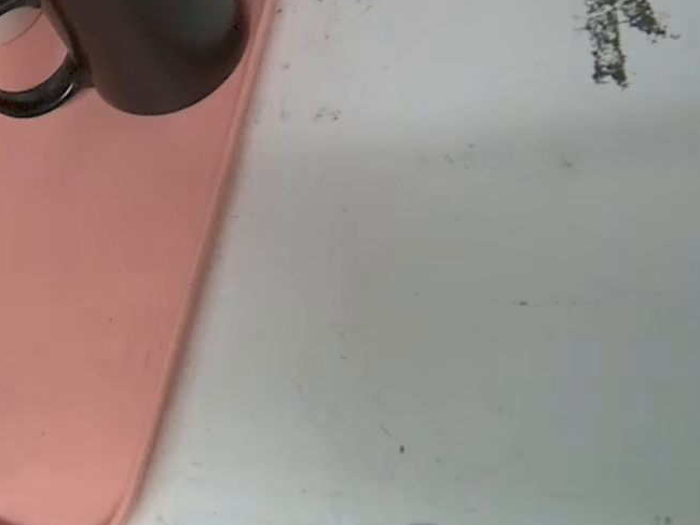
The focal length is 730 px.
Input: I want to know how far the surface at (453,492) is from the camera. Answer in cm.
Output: 25.7 centimetres.
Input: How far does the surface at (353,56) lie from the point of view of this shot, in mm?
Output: 318 millimetres.
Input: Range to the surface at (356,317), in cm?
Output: 27.8 centimetres.
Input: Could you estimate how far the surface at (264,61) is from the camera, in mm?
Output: 321 millimetres.
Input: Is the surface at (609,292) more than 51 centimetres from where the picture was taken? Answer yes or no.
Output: No.
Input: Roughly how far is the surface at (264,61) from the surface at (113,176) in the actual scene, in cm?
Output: 8.2 centimetres.
